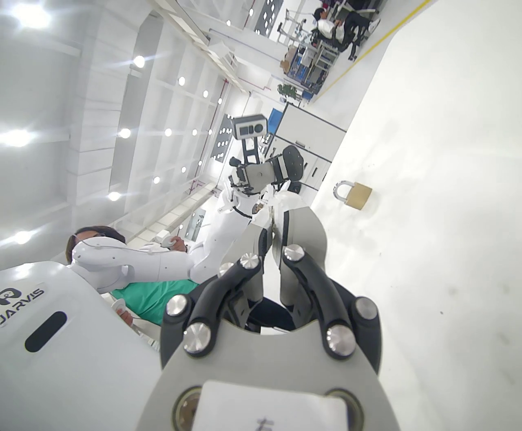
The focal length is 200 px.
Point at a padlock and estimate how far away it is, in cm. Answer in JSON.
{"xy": [357, 196], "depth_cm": 34.1}
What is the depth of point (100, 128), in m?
3.053
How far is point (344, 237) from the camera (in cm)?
36.5
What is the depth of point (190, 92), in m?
4.802
